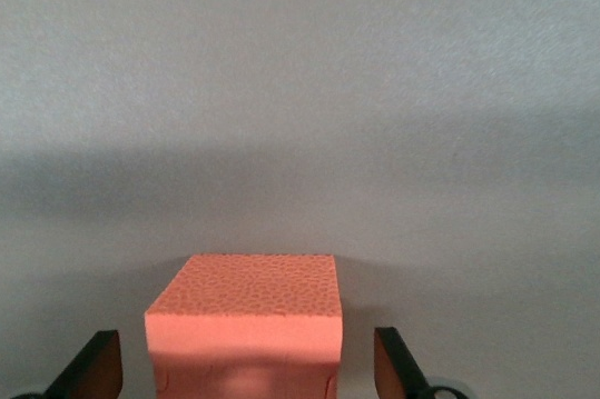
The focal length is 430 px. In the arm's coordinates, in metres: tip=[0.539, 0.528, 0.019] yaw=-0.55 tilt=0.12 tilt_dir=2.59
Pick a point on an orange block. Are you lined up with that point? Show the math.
Orange block: at (245, 355)
Spot straight below the gripper: (248, 334)
Error right in the image: about 0.004 m
Error up in the image: about 0.011 m (measured parallel to the ground, though from here the point appears below the landing spot)
Image right, in the arm's axes = (cos(yaw), sin(yaw)) = (cos(-0.55), sin(-0.55)) = (0.853, -0.523)
Image up, in the arm's axes = (-sin(yaw), cos(yaw)) = (0.523, 0.853)
Move = error right * image right + error up * image up = 0.004 * (0.853, -0.523) + 0.011 * (0.523, 0.853) = (0.009, 0.007) m
Goal = tip + move = (0.539, 0.528) + (0.009, 0.007) = (0.548, 0.535) m
Distance to move = sqrt(0.009^2 + 0.007^2) = 0.011 m
Lined up (within 0.02 m)? 0.011 < 0.02, so yes
